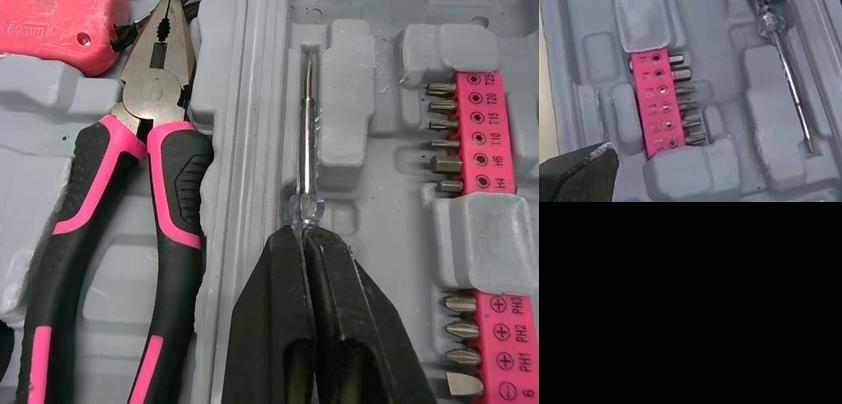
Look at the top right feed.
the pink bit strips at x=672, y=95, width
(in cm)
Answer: About 1.6cm across.
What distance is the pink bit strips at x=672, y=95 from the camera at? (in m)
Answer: The camera is 0.193m from the pink bit strips at x=672, y=95.
